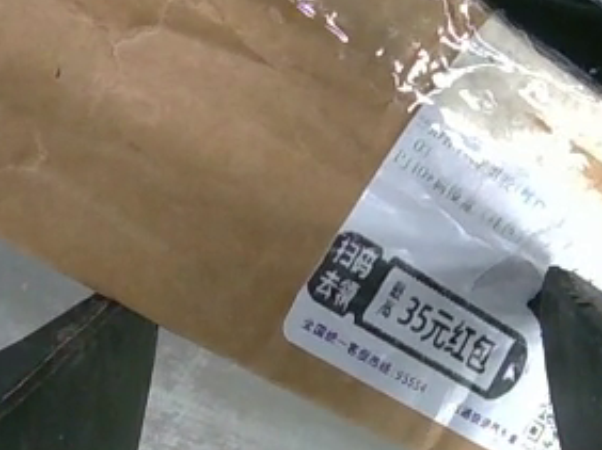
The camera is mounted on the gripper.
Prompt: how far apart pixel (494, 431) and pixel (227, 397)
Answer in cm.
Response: About 8.5 centimetres

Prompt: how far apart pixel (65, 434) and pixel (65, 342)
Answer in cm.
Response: About 1.2 centimetres

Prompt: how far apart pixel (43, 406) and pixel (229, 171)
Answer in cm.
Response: About 4.4 centimetres

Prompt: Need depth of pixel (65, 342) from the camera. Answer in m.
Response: About 0.111 metres

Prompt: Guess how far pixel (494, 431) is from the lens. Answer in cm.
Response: About 14.9 centimetres

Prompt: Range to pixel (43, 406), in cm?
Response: About 9.9 centimetres

